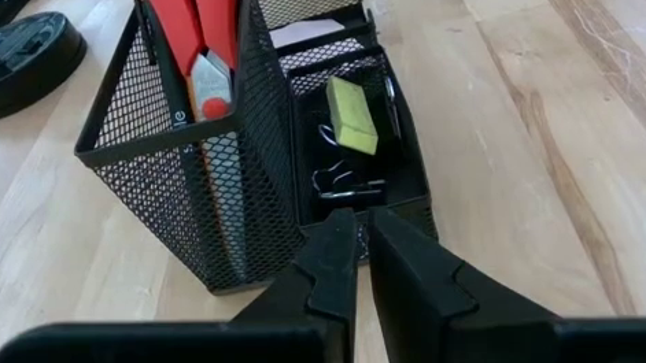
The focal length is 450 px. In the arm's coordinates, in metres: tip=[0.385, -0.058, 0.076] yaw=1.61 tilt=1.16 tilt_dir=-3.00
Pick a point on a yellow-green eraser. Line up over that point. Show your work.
Yellow-green eraser: at (350, 117)
Spot straight below the gripper: (394, 349)
Offset right in the picture ≈ -0.005 m
Offset up in the picture ≈ 0.095 m
Picture right, in the arm's axes = (cos(yaw), sin(yaw)) = (cos(1.61), sin(1.61)) = (-0.039, 0.999)
Picture up, in the arm's axes = (-sin(yaw), cos(yaw)) = (-0.999, -0.039)
Move = offset right · picture right + offset up · picture up = -0.005 · (-0.039, 0.999) + 0.095 · (-0.999, -0.039) = (-0.095, -0.009) m
Goal = tip + move = (0.385, -0.058) + (-0.095, -0.009) = (0.290, -0.067) m
Distance to move = √((-0.095)² + (-0.009)²) = 0.095 m
Lined up before moving (within 0.02 m)? 0.095 ≥ 0.02, so no
